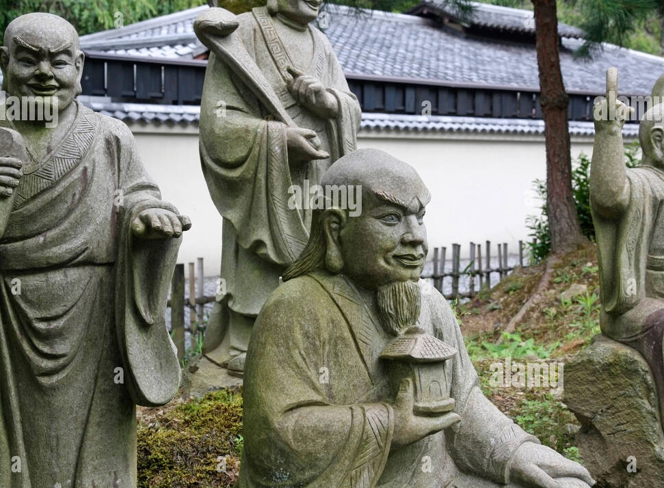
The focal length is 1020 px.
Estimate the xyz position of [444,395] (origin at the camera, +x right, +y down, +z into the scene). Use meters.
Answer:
(0.34, 0.46, 3.12)

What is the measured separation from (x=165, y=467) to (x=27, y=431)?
1.71 m

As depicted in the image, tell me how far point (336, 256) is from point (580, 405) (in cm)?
250

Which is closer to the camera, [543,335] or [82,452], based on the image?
[82,452]

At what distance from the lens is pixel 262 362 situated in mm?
3078

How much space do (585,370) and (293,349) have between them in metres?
2.52

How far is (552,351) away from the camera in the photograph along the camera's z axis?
8.46 m

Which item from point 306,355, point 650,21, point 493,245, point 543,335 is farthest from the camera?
point 650,21

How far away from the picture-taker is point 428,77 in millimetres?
15735

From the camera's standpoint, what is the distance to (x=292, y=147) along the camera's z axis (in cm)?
568

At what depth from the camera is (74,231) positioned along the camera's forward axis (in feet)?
12.2

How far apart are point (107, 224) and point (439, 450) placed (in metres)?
1.48

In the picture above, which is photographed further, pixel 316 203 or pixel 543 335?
pixel 543 335

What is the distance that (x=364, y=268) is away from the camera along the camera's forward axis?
10.3 ft

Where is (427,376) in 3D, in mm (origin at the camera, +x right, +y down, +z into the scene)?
(288, 398, 3068)

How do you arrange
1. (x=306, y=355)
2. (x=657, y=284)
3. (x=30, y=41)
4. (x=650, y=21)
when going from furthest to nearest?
1. (x=650, y=21)
2. (x=657, y=284)
3. (x=30, y=41)
4. (x=306, y=355)

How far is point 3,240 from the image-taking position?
365cm

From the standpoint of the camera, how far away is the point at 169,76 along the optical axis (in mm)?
12304

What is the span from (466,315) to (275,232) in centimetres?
541

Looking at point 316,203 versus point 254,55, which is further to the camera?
point 254,55

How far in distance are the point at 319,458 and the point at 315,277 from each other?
57cm

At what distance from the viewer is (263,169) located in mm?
5707

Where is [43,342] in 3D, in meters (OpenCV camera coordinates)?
(-1.05, 0.36, 3.71)
